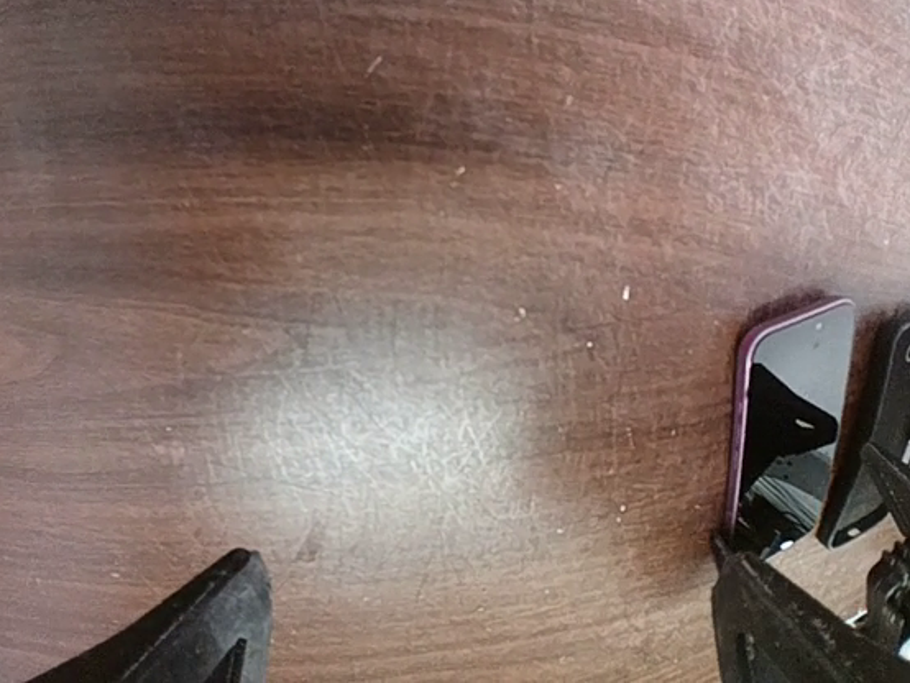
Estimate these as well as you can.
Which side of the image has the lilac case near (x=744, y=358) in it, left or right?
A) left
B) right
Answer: B
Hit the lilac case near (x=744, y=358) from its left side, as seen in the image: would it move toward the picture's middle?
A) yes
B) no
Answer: B
